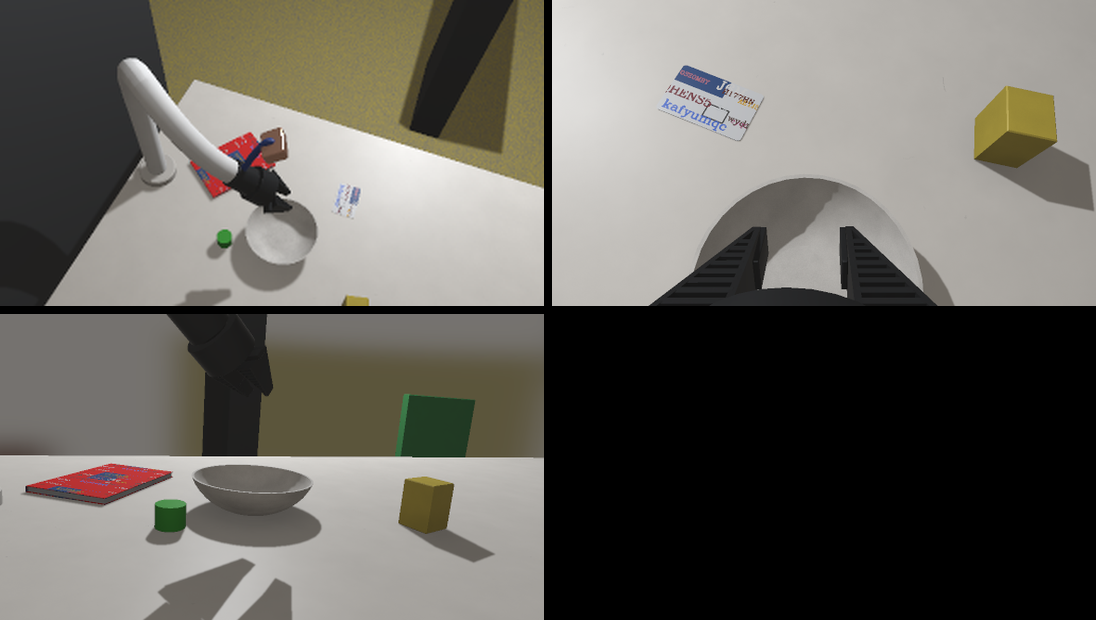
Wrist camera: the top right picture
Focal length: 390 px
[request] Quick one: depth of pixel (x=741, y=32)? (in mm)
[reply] 401 mm.
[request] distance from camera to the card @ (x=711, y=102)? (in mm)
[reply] 364 mm.
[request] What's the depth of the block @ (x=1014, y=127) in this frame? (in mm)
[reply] 314 mm.
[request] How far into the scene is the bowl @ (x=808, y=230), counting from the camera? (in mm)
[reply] 320 mm.
